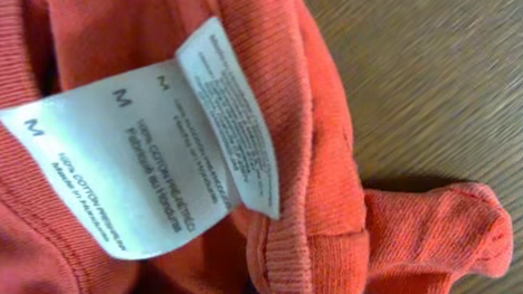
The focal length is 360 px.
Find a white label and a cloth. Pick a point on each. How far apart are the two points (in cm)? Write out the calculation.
White label: at (152, 164), depth ≈ 8.5 cm
Cloth: at (69, 15), depth ≈ 8.7 cm
Difference in the image plane ≈ 4.2 cm
Depth difference = 8.7 - 8.5 = 0.2 cm
Total distance = √(difference in the image plane² + depth difference²) = √(4.2² + 0.2²) = 4.2 cm
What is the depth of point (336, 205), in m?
0.078
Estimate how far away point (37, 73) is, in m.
0.091
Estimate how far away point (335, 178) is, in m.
0.079
